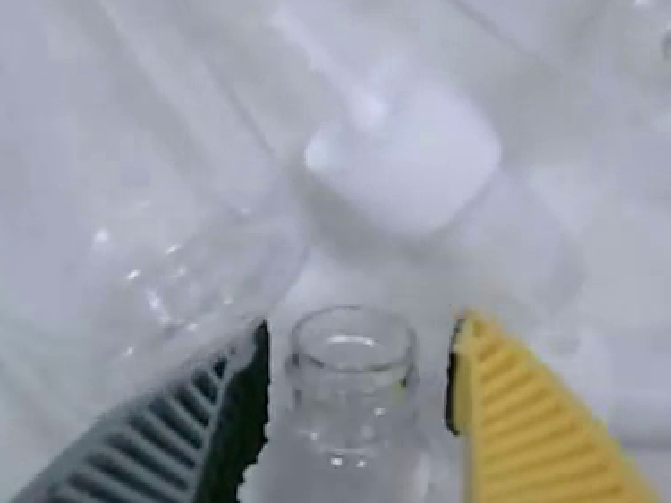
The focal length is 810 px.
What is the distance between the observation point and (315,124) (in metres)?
0.13

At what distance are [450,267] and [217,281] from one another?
0.04 metres

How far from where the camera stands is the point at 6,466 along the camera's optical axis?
0.15m

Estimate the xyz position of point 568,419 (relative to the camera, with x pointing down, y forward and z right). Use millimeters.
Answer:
(22, 105, 30)

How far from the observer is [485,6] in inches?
5.05

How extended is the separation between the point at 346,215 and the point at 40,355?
58 mm

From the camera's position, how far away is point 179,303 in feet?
0.46

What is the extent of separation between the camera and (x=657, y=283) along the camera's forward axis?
15.1 cm

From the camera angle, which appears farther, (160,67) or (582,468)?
(160,67)

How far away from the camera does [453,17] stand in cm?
12.8

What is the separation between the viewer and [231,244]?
137 mm

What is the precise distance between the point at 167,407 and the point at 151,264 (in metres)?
0.04

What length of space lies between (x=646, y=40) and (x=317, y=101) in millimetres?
56

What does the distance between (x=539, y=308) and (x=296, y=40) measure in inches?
2.60

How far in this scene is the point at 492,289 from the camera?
0.480ft

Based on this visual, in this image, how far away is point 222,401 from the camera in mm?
112

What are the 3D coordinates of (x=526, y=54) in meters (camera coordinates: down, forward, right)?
(-0.032, 0.132, 0.032)

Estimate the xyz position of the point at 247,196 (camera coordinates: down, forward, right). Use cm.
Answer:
(-0.9, 13.5, -1.5)

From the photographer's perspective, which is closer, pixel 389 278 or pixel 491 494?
pixel 491 494
